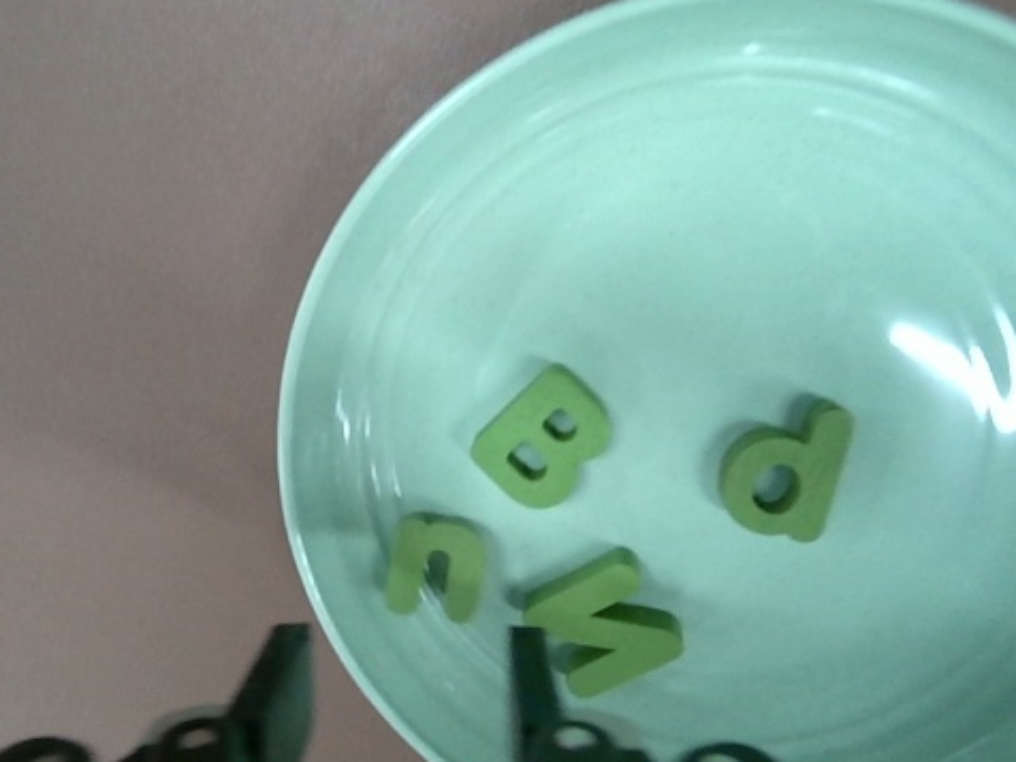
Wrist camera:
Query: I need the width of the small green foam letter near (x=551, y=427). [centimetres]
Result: 3.1 centimetres
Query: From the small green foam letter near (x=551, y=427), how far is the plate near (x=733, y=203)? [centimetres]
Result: 6.5 centimetres
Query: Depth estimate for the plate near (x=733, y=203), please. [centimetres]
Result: 18.1 centimetres
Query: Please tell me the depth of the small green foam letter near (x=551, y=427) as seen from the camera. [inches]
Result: 7.7 inches
